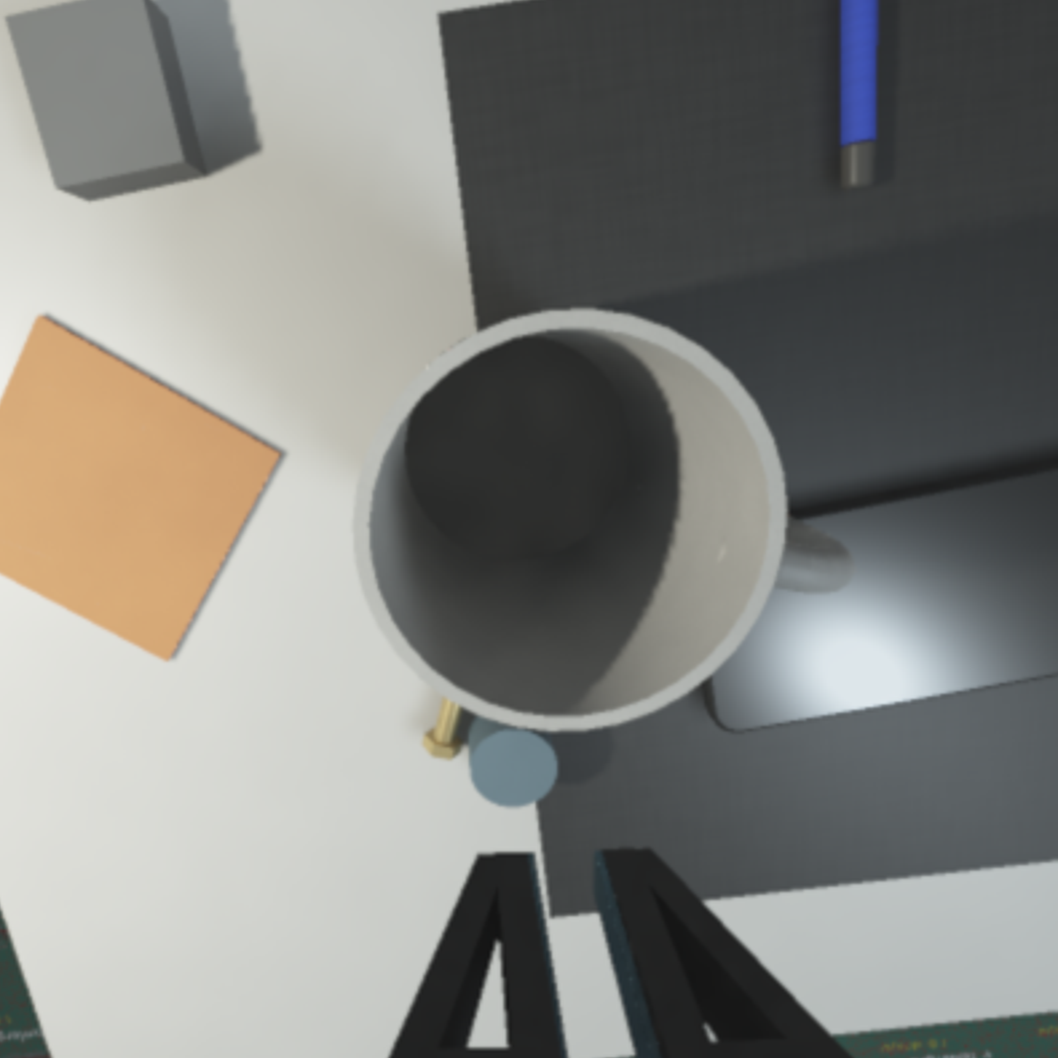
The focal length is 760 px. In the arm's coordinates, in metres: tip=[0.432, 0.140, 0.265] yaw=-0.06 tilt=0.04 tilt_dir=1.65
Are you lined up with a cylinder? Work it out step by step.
Cylinder: at (510, 762)
Where the gripper would land: (485, 505)
Gap right in the image: about 0.005 m
Gap up in the image: about -0.084 m
Image right, in the arm's axes = (cos(yaw), sin(yaw)) = (cos(-0.06), sin(-0.06)) = (0.998, -0.060)
Image up, in the arm's axes = (-sin(yaw), cos(yaw)) = (0.060, 0.998)
Move = gap right * image right + gap up * image up = 0.005 * (0.998, -0.060) + (-0.084) * (0.060, 0.998) = (0.000, -0.084) m
Target = tip + move = (0.432, 0.140) + (0.000, -0.084) = (0.432, 0.056) m
Distance to move = sqrt(0.000^2 + (-0.084)^2) = 0.084 m
Lined up (within 0.02 m)? 0.084 >= 0.02, so no
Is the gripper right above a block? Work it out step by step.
Block: at (108, 95)
Where the gripper would land: (485, 505)
Gap right in the image: about -0.100 m
Gap up in the image: about 0.120 m
Image right, in the arm's axes = (cos(yaw), sin(yaw)) = (cos(-0.06), sin(-0.06)) = (0.998, -0.060)
Image up, in the arm's axes = (-sin(yaw), cos(yaw)) = (0.060, 0.998)
Move = gap right * image right + gap up * image up = -0.100 * (0.998, -0.060) + 0.120 * (0.060, 0.998) = (-0.093, 0.126) m
Target = tip + move = (0.432, 0.140) + (-0.093, 0.126) = (0.339, 0.266) m
Distance to move = sqrt((-0.093)^2 + 0.126^2) = 0.157 m
Lined up (within 0.02 m)? 0.157 >= 0.02, so no
